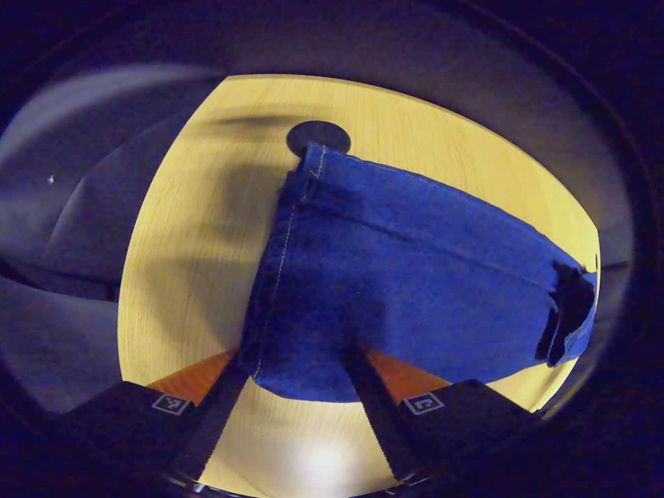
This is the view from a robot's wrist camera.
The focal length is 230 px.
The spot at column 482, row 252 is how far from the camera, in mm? 166 mm
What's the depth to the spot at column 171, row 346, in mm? 118 mm
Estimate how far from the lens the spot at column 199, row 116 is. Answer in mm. 152 mm
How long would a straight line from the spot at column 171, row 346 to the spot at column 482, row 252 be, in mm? 270 mm
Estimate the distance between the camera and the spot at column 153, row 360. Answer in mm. 111 mm
